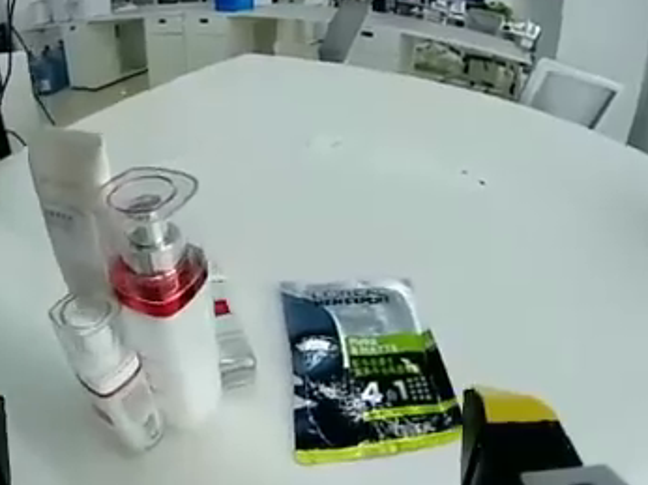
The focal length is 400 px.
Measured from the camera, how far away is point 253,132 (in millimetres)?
594

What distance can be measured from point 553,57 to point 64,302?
2711 mm

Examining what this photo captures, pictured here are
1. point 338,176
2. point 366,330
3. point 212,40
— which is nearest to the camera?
point 366,330

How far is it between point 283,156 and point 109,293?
0.406 m

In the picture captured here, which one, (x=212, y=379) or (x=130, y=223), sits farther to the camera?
(x=212, y=379)

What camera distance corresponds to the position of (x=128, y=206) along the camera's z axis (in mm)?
131

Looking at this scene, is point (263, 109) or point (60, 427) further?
point (263, 109)

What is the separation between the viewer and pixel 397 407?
0.816 ft

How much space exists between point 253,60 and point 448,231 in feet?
2.803

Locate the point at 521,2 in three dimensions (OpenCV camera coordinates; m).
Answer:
(2.751, -2.930, 3.949)

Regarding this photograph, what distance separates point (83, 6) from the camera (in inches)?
100.53

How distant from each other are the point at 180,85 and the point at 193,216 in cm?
54.5

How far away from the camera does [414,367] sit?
27.7 cm

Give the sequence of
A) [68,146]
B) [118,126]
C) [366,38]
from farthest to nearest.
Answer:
[366,38] → [118,126] → [68,146]

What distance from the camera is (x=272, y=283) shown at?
336 mm

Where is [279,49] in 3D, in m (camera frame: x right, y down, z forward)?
(-0.288, -1.491, 2.793)

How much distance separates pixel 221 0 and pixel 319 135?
2.426 meters

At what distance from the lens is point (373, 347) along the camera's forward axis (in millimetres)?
288

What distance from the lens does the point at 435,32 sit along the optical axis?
2.229m

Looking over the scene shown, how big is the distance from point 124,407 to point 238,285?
0.176 meters

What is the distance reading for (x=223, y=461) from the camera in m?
0.207

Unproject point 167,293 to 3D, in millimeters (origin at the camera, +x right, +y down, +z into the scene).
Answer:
(-62, 21, 148)

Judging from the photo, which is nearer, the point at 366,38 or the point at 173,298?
the point at 173,298
